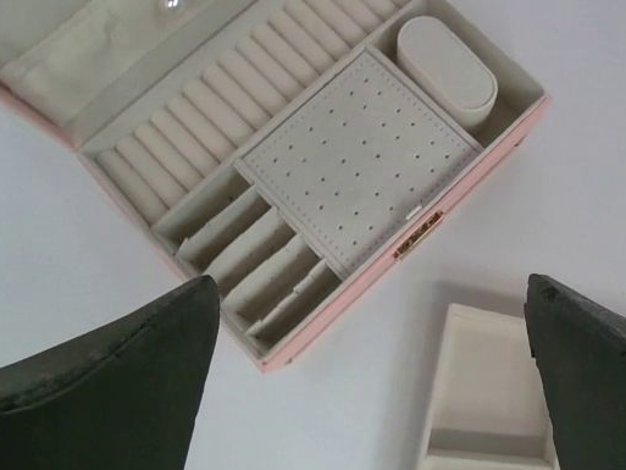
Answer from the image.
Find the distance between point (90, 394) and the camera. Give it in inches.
3.5
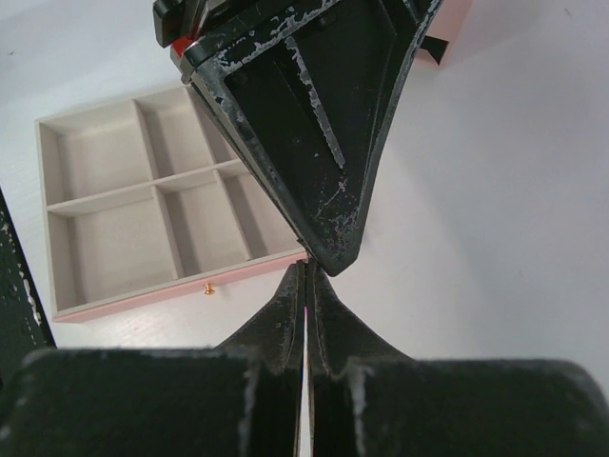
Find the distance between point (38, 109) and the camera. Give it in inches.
14.5
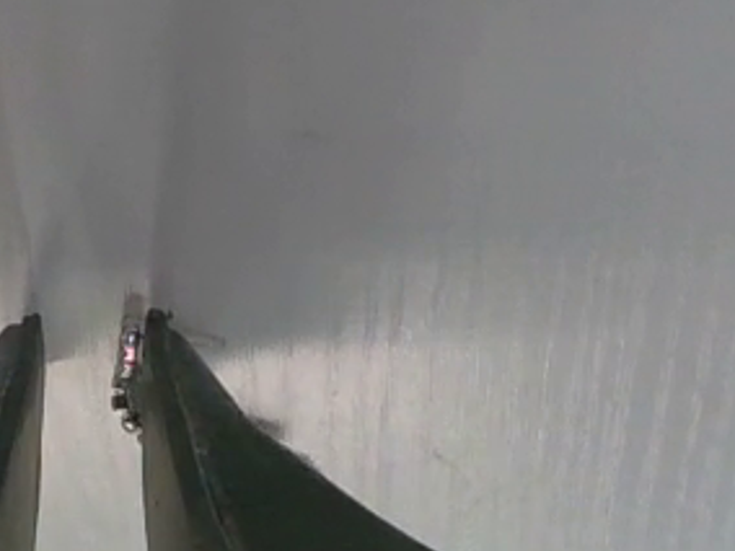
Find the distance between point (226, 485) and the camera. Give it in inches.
3.6
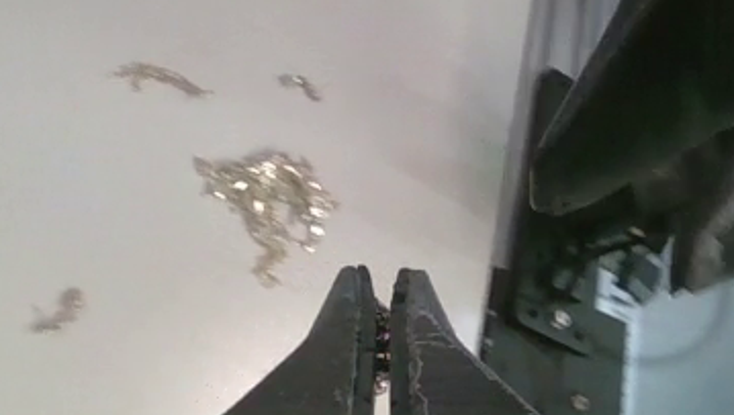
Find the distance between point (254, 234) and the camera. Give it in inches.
18.4
